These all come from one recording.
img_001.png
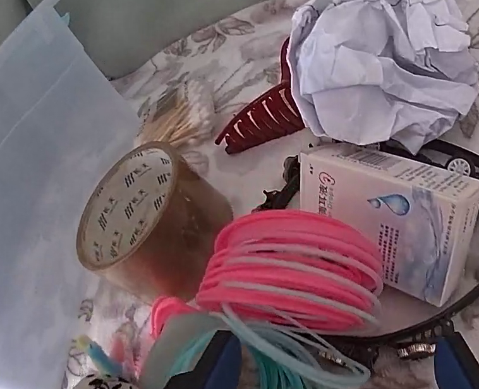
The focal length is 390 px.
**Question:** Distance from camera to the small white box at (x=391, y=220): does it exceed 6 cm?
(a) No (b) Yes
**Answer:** (b)

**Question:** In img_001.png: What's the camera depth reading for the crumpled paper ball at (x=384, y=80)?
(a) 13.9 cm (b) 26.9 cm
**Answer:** (a)

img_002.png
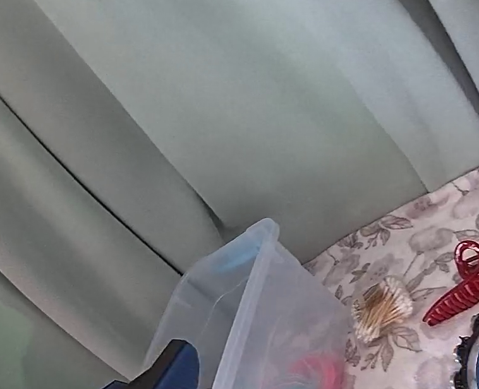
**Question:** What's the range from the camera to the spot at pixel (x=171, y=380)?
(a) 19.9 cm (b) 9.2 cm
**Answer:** (b)

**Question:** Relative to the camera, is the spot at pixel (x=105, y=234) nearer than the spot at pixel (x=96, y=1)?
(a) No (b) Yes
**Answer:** (a)

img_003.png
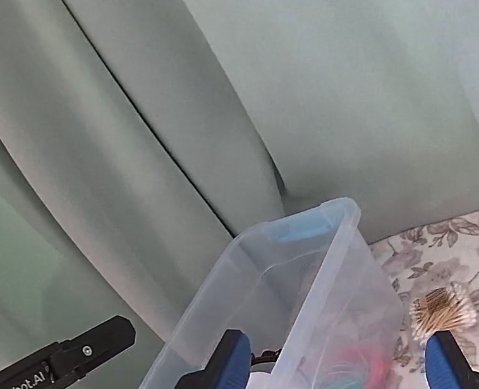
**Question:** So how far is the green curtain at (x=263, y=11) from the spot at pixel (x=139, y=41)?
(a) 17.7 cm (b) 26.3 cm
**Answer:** (a)

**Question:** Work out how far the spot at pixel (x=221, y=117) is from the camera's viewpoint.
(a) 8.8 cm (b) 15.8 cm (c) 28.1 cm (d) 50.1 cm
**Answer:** (d)

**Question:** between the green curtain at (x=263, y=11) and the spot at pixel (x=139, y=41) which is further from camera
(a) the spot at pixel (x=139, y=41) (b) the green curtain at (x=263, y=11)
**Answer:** (a)

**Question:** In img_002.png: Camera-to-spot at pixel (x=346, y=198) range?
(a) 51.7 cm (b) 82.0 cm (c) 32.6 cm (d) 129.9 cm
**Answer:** (a)

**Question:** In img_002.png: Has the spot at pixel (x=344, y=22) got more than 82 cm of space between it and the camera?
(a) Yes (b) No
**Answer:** (b)

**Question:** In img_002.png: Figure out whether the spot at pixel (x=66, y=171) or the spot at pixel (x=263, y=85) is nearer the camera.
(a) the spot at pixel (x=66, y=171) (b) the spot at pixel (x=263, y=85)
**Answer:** (b)

